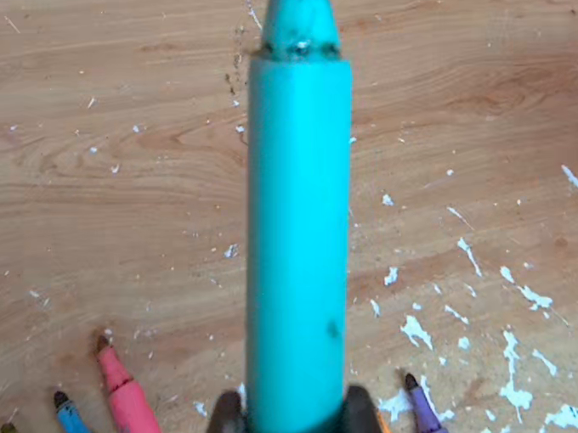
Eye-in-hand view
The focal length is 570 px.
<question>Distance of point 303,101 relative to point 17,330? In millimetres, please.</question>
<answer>267 millimeters</answer>
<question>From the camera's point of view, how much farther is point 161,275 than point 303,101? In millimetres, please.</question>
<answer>244 millimeters</answer>
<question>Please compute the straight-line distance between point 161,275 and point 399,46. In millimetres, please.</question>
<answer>231 millimeters</answer>
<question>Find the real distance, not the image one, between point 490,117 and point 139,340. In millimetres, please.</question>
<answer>268 millimeters</answer>
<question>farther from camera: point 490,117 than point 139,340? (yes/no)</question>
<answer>yes</answer>
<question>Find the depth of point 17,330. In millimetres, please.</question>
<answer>294 millimeters</answer>
